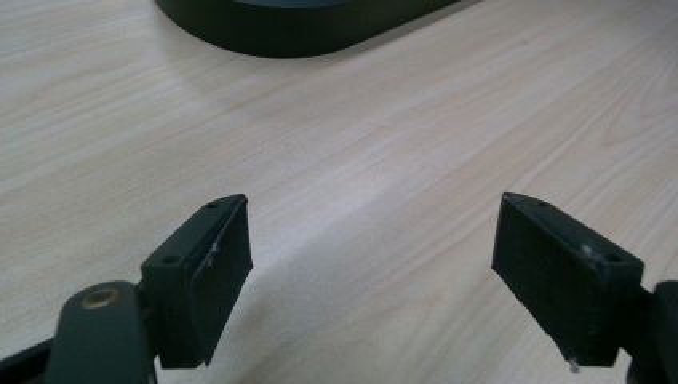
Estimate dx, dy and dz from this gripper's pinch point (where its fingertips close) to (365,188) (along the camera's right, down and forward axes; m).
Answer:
(0.002, -0.009, 0.042)

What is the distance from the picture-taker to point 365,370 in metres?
0.122

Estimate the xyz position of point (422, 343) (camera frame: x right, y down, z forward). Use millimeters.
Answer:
(31, 56, 129)

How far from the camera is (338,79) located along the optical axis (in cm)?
18.3

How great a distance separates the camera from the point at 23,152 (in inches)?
5.47

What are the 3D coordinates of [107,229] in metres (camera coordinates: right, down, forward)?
(-0.088, 0.014, 0.131)

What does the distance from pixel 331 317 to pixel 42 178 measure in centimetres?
12.6

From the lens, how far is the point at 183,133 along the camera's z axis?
154 millimetres

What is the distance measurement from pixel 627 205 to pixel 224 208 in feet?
0.636

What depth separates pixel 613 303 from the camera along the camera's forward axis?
66mm

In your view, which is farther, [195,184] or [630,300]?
[195,184]

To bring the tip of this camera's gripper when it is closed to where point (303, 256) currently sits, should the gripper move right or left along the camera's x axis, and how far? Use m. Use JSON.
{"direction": "left", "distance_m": 0.024}

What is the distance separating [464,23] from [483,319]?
18.1 cm

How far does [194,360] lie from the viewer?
67 millimetres

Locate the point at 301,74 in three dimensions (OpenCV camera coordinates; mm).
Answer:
(-20, -61, 180)

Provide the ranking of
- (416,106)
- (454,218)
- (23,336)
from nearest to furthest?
(23,336) < (454,218) < (416,106)

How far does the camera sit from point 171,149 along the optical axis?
150mm

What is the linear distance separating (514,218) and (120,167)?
5.77 inches

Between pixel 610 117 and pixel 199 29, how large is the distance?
0.765 feet

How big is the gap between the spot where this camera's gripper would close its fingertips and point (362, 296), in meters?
0.039

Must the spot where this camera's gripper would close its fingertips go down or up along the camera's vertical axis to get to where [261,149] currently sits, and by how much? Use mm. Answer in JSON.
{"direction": "up", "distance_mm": 27}

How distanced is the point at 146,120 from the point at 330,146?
3.27 inches

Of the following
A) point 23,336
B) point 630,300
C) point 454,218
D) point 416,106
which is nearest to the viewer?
point 630,300

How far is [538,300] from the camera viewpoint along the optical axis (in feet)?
0.271

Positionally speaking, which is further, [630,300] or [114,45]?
[114,45]

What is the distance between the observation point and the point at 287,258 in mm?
136
